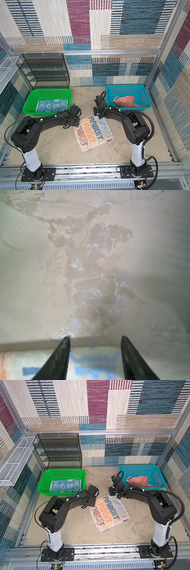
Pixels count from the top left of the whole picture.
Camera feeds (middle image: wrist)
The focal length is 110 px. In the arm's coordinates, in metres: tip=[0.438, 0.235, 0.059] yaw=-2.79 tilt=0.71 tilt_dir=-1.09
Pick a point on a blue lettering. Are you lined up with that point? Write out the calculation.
Blue lettering: pixel (30, 371)
Spot straight below the gripper: (97, 334)
Gap right in the image ≈ -0.080 m
Gap up in the image ≈ -0.038 m
Image right, in the arm's axes = (cos(yaw), sin(yaw)) = (cos(-2.79), sin(-2.79)) = (-0.939, -0.344)
Image up, in the arm's axes = (-sin(yaw), cos(yaw)) = (0.344, -0.939)
Move = gap right × image right + gap up × image up = -0.080 × (-0.939, -0.344) + (-0.038) × (0.344, -0.939) = (0.062, 0.063) m
New position = tip + move = (0.438, 0.235) + (0.062, 0.063) = (0.500, 0.298) m
Length of the move = √(0.062² + 0.063²) = 0.088 m
Lined up (within 0.02 m)? 0.088 ≥ 0.02, so no
